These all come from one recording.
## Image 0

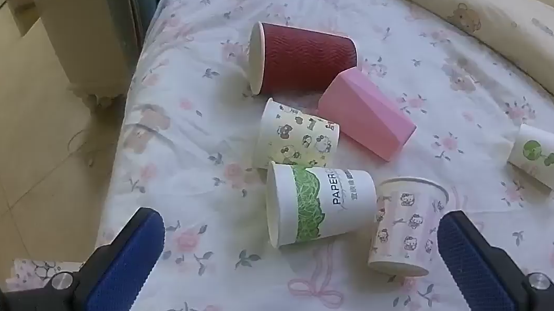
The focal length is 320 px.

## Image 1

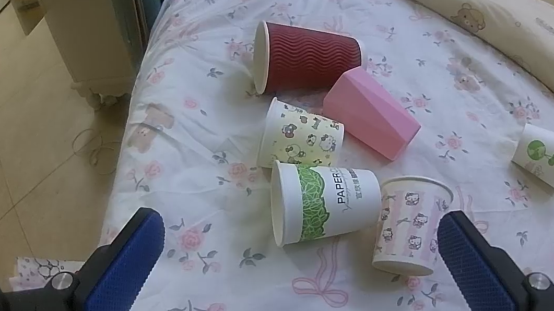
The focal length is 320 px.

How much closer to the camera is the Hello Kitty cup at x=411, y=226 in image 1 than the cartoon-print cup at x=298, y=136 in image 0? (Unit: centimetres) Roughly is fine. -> 5 centimetres
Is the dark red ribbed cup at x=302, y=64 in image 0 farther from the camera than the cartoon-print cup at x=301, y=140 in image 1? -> Yes
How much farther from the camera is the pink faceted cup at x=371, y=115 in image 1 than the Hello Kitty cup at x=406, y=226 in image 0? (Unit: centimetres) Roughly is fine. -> 9 centimetres
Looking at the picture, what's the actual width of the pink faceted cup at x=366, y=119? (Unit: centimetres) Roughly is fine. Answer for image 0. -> Approx. 6 centimetres
